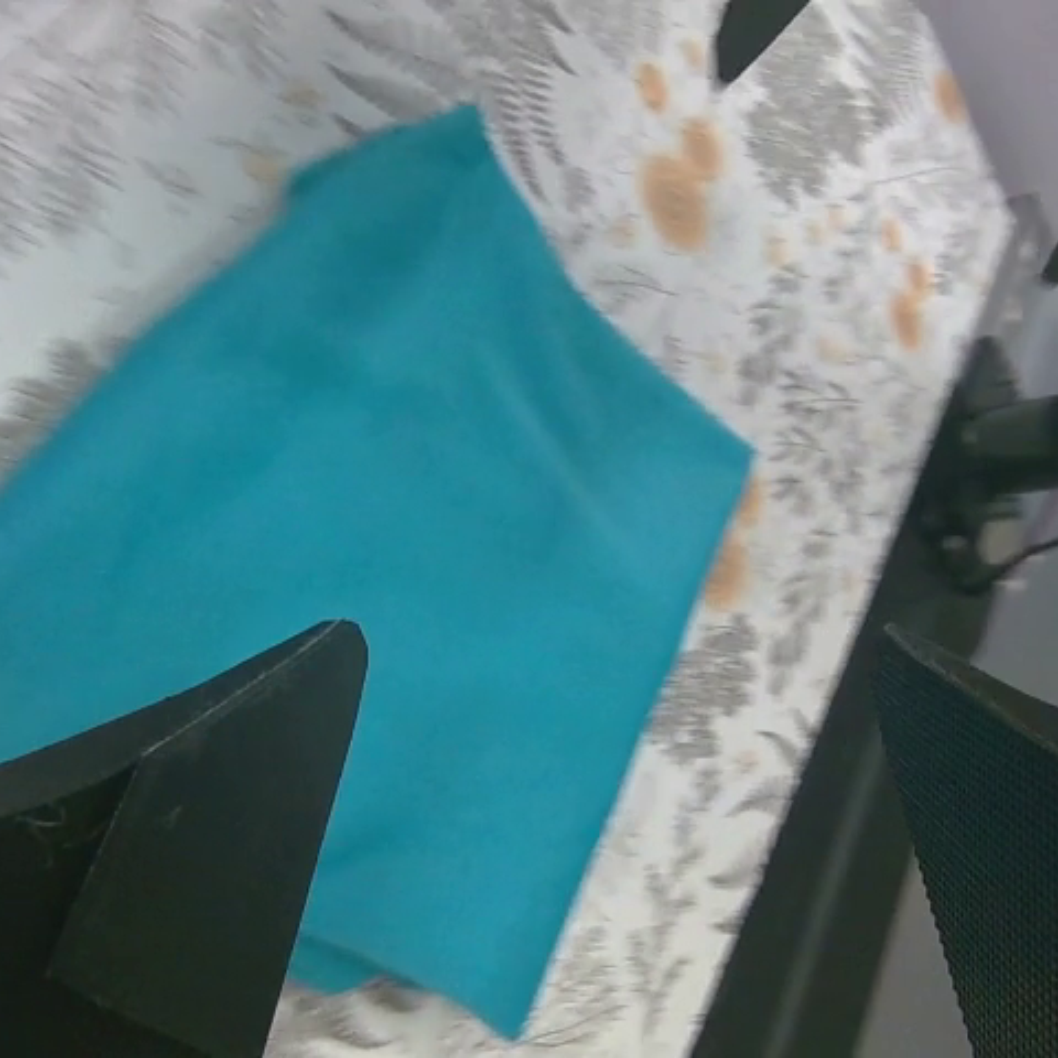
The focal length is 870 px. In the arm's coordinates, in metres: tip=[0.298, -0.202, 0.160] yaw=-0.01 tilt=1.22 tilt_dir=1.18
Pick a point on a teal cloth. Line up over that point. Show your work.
Teal cloth: pixel (386, 428)
Going straight down, the gripper lands at: (252, 660)
Offset right in the picture ≈ 0.027 m
Offset up in the picture ≈ 0.070 m
Picture right, in the arm's axes = (cos(yaw), sin(yaw)) = (cos(-0.01), sin(-0.01)) = (1.000, -0.010)
Picture up, in the arm's axes = (-sin(yaw), cos(yaw)) = (0.010, 1.000)
Move = offset right · picture right + offset up · picture up = 0.027 · (1.000, -0.010) + 0.070 · (0.010, 1.000) = (0.028, 0.070) m
New position = tip + move = (0.298, -0.202) + (0.028, 0.070) = (0.326, -0.132) m
Length of the move = √(0.028² + 0.070²) = 0.075 m
Already lined up (within 0.02 m)? 0.075 ≥ 0.02, so no
